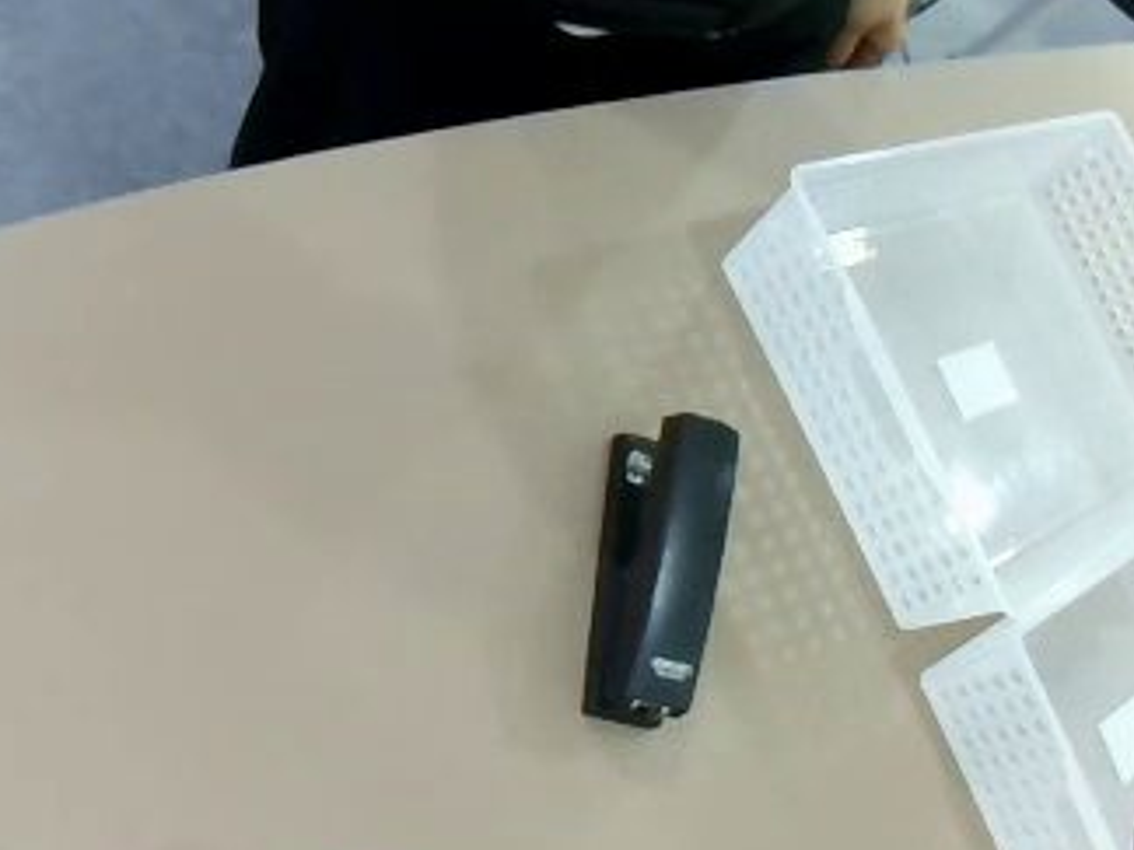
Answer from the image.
(1) Across, is the black stapler bigger than 3 cm? Answer in JSON.
Solution: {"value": true}
(2) How much does the black stapler measure along its longest side? I need it in cm. Answer in JSON.
Solution: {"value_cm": 11.6}
(3) At what distance from the camera does the black stapler appear? I need it in cm. Answer in JSON.
Solution: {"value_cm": 46.1}
